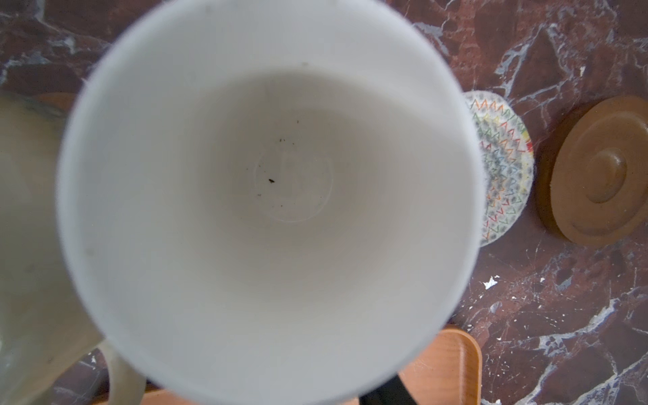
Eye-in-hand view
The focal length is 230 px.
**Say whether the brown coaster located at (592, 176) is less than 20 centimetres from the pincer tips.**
no

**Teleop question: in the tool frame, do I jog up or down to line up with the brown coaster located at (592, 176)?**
up

